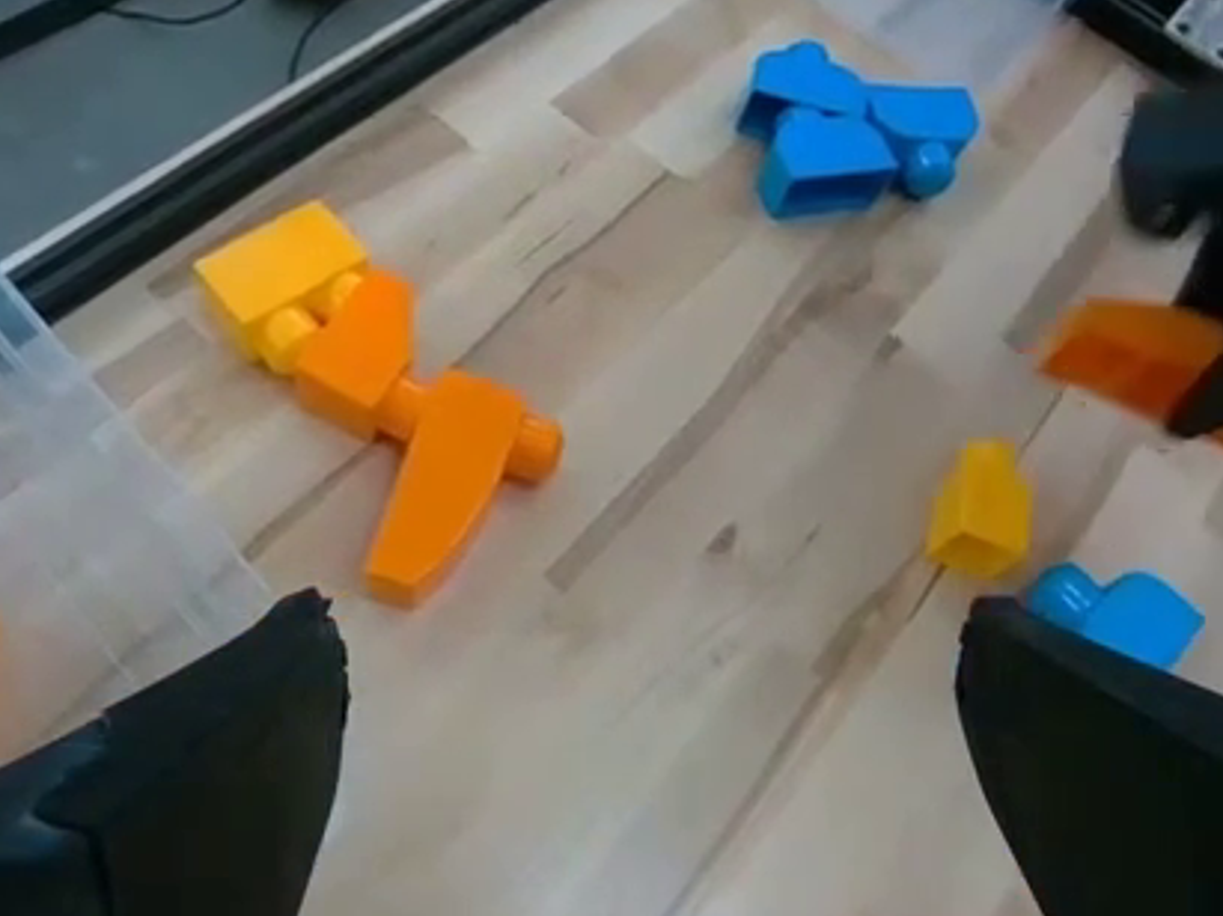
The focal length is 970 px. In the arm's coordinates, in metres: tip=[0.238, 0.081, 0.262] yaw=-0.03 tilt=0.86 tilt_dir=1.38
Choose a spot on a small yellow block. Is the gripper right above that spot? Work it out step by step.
Small yellow block: pixel (983, 507)
Where the gripper would land: (461, 881)
Offset right in the picture ~ 0.214 m
Offset up in the picture ~ 0.150 m
Picture right, in the arm's axes = (cos(yaw), sin(yaw)) = (cos(-0.03), sin(-0.03)) = (1.000, -0.030)
Picture up, in the arm's axes = (-sin(yaw), cos(yaw)) = (0.030, 1.000)
Move = offset right * picture right + offset up * picture up = 0.214 * (1.000, -0.030) + 0.150 * (0.030, 1.000) = (0.218, 0.144) m
Target = tip + move = (0.238, 0.081) + (0.218, 0.144) = (0.456, 0.225) m
Length of the move = sqrt(0.218**2 + 0.144**2) = 0.261 m
Lined up (within 0.02 m)? 0.261 >= 0.02, so no
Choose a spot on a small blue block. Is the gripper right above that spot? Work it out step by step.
Small blue block: pixel (1129, 614)
Where the gripper would land: (461, 881)
Offset right in the picture ~ 0.273 m
Offset up in the picture ~ 0.105 m
Picture right, in the arm's axes = (cos(yaw), sin(yaw)) = (cos(-0.03), sin(-0.03)) = (1.000, -0.030)
Picture up, in the arm's axes = (-sin(yaw), cos(yaw)) = (0.030, 1.000)
Move = offset right * picture right + offset up * picture up = 0.273 * (1.000, -0.030) + 0.105 * (0.030, 1.000) = (0.276, 0.097) m
Target = tip + move = (0.238, 0.081) + (0.276, 0.097) = (0.514, 0.178) m
Length of the move = sqrt(0.276**2 + 0.097**2) = 0.293 m
Lined up (within 0.02 m)? 0.293 >= 0.02, so no
